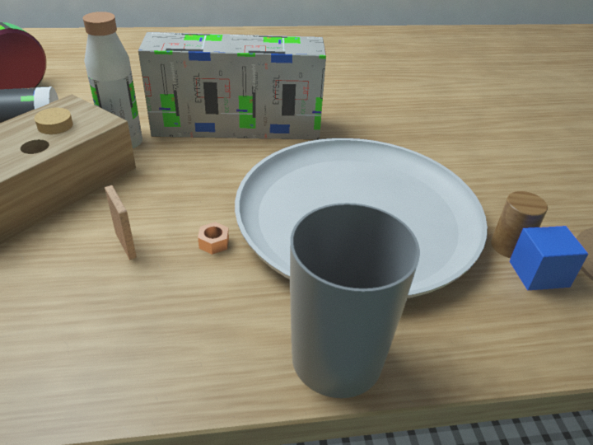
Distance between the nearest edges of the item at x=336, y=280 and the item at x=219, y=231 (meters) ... 0.112
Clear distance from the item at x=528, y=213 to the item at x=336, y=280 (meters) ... 0.161
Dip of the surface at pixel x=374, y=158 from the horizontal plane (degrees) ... 24
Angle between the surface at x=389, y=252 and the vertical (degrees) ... 2
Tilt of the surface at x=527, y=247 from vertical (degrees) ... 0
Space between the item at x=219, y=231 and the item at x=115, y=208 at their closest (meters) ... 0.054
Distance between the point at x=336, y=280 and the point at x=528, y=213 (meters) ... 0.188
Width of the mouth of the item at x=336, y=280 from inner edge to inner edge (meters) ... 0.075
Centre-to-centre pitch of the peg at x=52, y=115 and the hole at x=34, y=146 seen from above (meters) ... 0.039
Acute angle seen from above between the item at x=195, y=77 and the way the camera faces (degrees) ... 86
